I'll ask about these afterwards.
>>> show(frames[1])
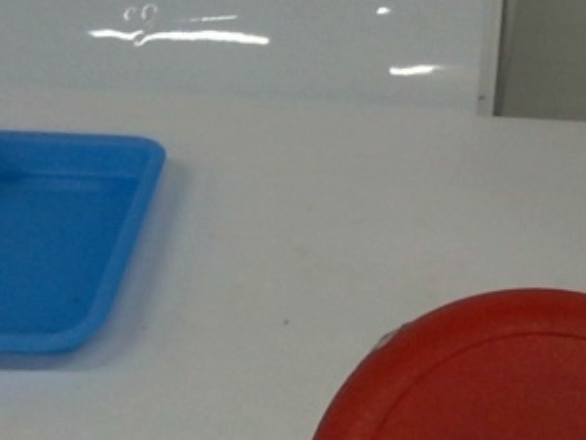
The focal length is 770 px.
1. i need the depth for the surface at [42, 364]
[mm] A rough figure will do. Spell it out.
Five hundred forty-one millimetres.
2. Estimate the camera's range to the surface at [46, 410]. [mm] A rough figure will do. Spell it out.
Five hundred eleven millimetres.
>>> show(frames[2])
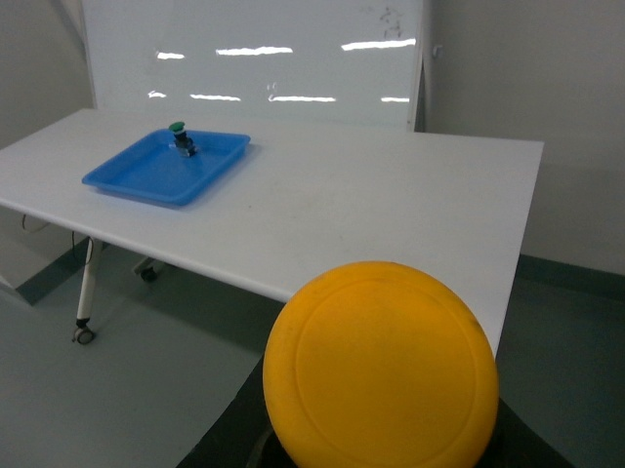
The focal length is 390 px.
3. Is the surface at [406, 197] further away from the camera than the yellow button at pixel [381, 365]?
Yes.
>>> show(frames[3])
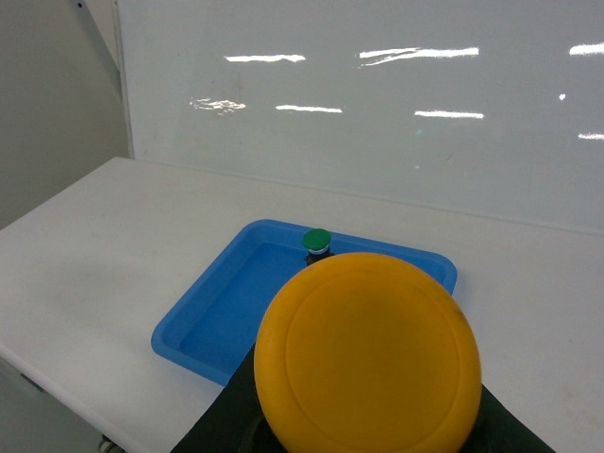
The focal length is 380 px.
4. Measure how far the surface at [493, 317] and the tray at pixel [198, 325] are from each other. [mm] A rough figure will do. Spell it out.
Three hundred seventy-five millimetres.
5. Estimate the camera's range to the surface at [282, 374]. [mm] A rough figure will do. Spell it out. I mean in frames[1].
Five hundred twenty-nine millimetres.
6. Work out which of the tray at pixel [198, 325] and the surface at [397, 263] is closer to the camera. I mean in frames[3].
The surface at [397, 263].
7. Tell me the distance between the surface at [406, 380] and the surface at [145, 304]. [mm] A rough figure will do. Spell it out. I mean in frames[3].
Five hundred sixty-nine millimetres.
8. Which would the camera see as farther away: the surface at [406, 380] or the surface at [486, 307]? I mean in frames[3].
The surface at [486, 307].
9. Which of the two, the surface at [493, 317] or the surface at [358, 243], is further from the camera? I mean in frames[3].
The surface at [358, 243].
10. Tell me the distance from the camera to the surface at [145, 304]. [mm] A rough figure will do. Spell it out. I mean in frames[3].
Five hundred sixty-one millimetres.
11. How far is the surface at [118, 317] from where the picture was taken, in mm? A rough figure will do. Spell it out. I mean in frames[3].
Five hundred fifty-two millimetres.
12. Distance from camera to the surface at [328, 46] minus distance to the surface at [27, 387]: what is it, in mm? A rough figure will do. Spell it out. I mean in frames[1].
Three hundred eleven millimetres.
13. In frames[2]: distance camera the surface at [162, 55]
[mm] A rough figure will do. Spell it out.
One thousand one hundred thirty-nine millimetres.
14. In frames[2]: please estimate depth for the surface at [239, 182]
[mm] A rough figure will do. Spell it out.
Seven hundred eighty-one millimetres.
